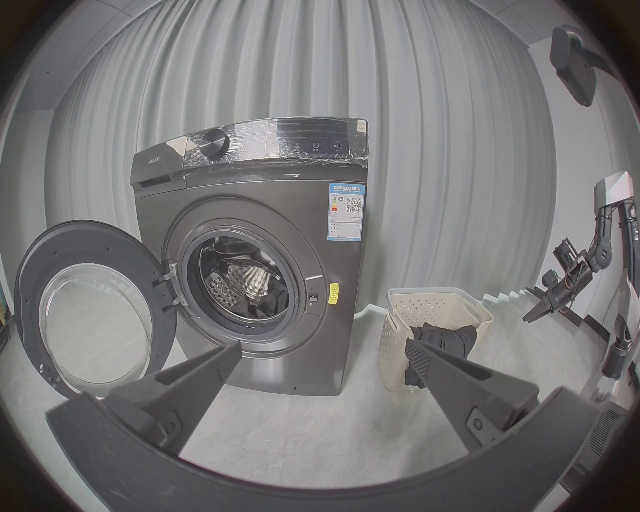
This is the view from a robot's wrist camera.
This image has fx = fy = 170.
longest dimension the blue-and-white label
Answer: It's about 0.110 metres long.
Jaw opening for the blue-and-white label?
Answer: About 0.066 metres.
Can you tell how far the round knob is from the camera?
Answer: Maybe 0.262 metres.
What's nearer the camera in this picture, the blue-and-white label or the drum?
Answer: The blue-and-white label is the nearer one.
